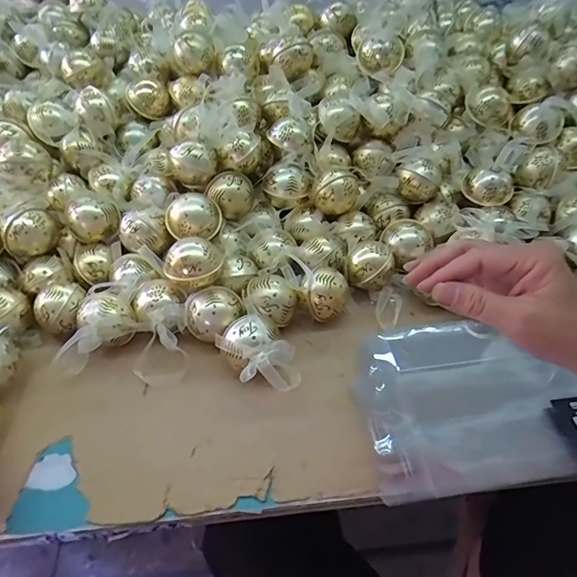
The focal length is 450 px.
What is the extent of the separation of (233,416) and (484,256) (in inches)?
10.12

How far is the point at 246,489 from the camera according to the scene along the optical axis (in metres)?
0.368

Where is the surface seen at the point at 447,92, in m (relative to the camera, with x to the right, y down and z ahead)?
(0.206, -0.254, 0.583)

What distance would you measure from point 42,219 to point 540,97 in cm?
65.8

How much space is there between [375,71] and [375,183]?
0.166 m

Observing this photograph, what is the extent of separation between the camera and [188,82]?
59.1cm

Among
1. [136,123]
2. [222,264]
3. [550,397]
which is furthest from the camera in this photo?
[136,123]

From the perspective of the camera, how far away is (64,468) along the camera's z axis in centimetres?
39.3

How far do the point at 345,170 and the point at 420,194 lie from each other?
3.78 inches

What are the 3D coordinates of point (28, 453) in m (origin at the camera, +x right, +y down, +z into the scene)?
(-0.235, 0.149, 0.406)

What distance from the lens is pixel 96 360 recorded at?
18.64 inches

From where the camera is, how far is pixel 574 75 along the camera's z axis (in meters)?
0.606

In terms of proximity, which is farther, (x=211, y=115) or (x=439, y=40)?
(x=439, y=40)

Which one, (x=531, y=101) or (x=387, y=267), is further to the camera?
(x=531, y=101)

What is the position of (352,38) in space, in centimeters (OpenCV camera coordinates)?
(9.2, -36.0, 64.7)

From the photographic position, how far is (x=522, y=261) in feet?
0.875

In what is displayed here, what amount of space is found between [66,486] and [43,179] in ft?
1.144

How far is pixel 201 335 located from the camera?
1.507ft

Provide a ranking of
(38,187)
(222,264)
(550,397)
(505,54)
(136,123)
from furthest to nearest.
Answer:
(505,54), (136,123), (38,187), (222,264), (550,397)

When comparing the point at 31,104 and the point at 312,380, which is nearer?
the point at 312,380

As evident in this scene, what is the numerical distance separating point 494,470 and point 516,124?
444mm

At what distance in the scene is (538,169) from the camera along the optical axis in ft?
1.773

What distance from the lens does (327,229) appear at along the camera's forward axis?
1.772 ft
